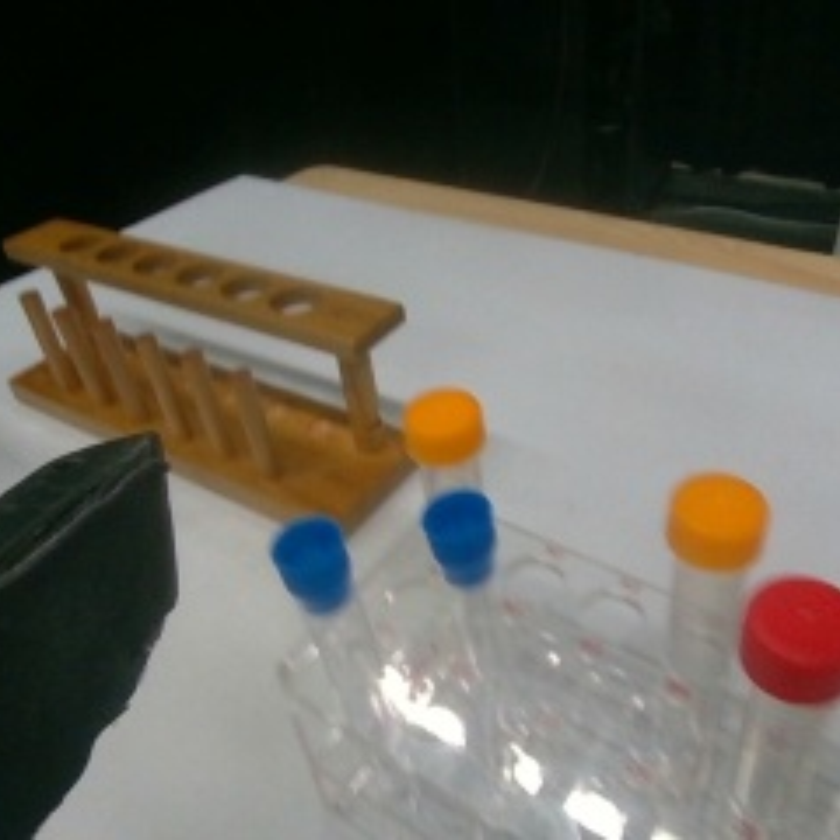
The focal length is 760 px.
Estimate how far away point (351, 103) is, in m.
1.39
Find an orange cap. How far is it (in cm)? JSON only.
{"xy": [719, 509], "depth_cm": 16.2}
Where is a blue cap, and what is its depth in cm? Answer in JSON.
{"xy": [456, 516], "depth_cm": 17.2}
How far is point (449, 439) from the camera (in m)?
0.19
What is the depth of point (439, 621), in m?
0.21
